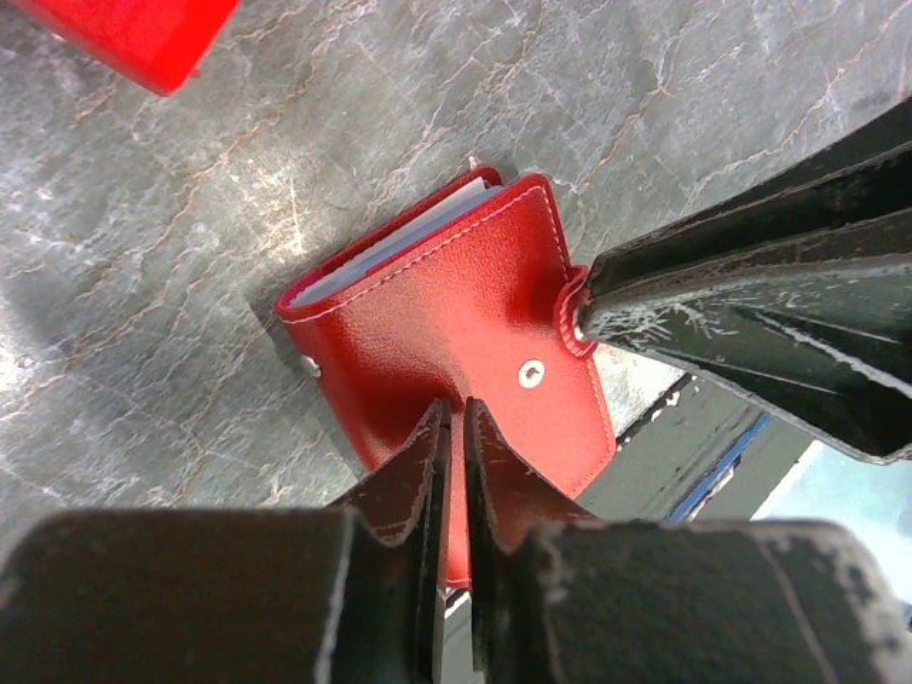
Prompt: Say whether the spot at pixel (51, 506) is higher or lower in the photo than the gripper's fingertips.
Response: Lower

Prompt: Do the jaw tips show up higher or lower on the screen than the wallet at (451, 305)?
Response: Lower

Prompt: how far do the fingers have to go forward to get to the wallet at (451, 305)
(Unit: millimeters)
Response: 16 mm

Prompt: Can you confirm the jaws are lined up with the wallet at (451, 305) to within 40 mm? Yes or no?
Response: Yes

